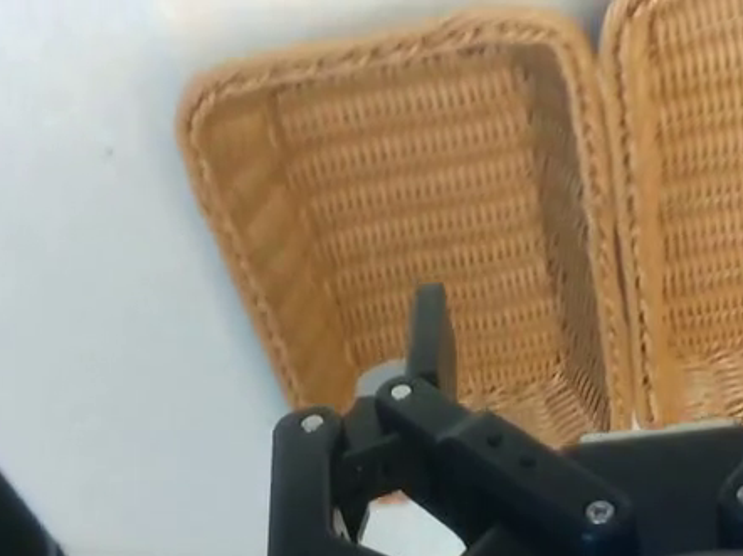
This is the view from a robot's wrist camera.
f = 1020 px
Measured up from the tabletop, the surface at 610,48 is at 59 millimeters.
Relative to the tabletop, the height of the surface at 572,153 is 50 millimeters.
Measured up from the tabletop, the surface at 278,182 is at 16 millimeters.
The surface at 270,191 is 25 millimeters above the tabletop.
